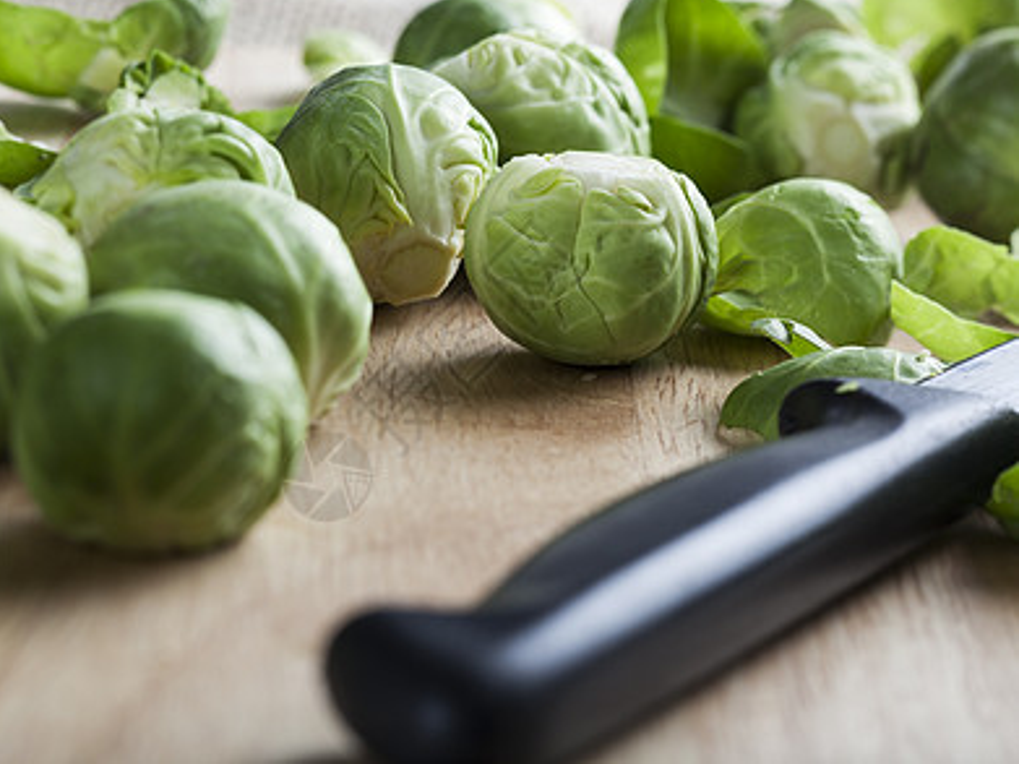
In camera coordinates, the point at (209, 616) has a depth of 272 millimetres.
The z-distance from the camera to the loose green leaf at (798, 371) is 334 millimetres.
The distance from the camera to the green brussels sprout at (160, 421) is 269 millimetres.
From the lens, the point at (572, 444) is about 325 millimetres away.
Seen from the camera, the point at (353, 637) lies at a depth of 244 millimetres.
